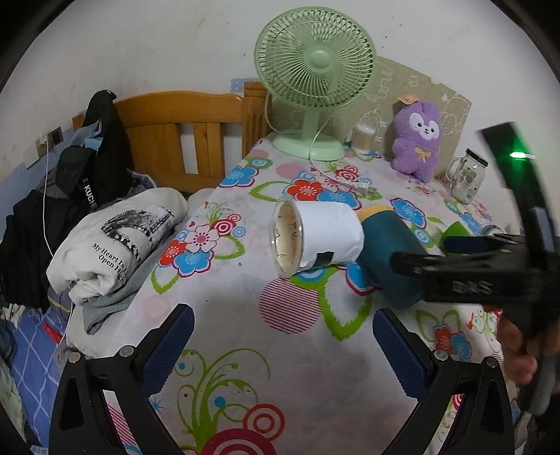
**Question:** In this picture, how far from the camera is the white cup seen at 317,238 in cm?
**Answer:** 17.8 centimetres, roughly.

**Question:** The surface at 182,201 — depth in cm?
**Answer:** I'd estimate 52.8 centimetres.

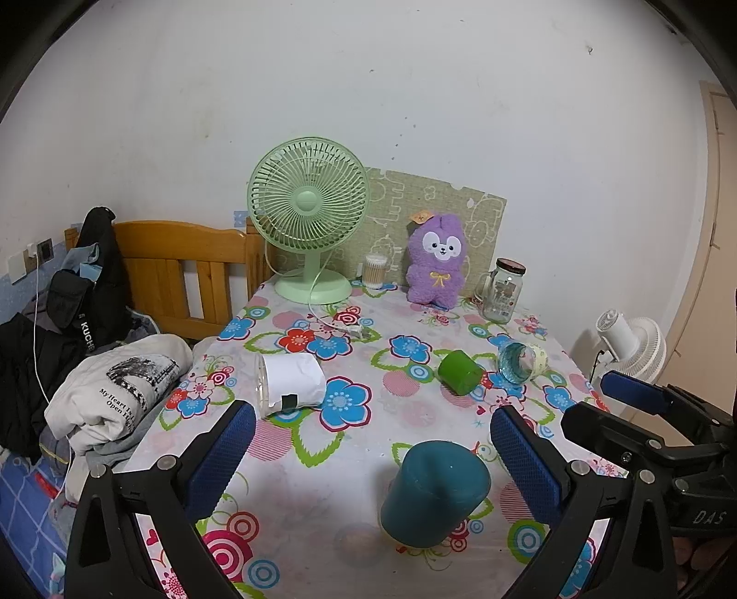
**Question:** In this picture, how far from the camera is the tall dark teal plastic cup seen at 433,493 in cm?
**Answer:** 14.9 centimetres, roughly.

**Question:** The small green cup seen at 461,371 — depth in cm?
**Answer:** I'd estimate 37.3 centimetres.

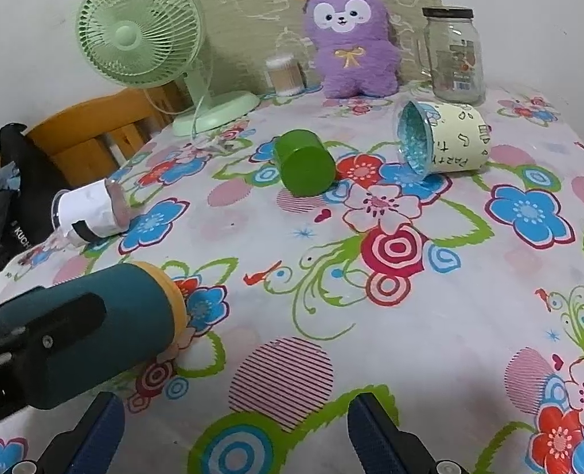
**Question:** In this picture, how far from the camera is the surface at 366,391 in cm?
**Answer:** 16.7 centimetres, roughly.

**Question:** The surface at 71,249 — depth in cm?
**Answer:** I'd estimate 38.4 centimetres.

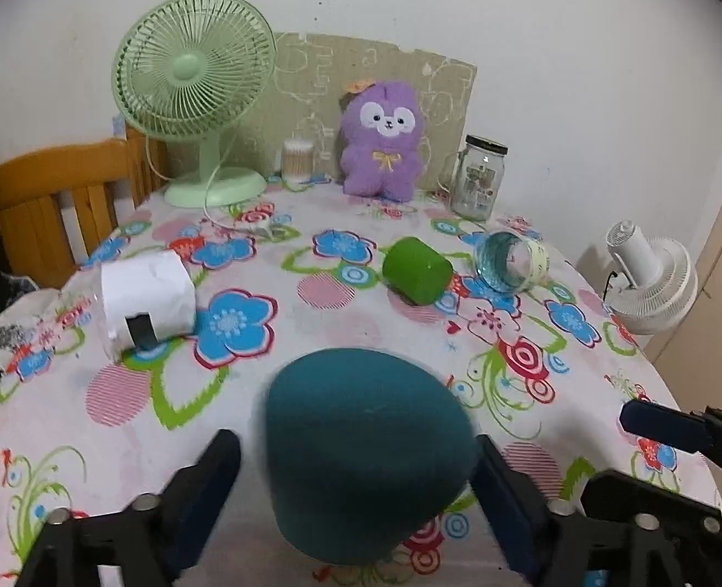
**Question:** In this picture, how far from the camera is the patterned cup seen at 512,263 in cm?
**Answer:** 36.1 centimetres, roughly.

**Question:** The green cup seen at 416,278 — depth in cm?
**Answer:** I'd estimate 29.3 centimetres.

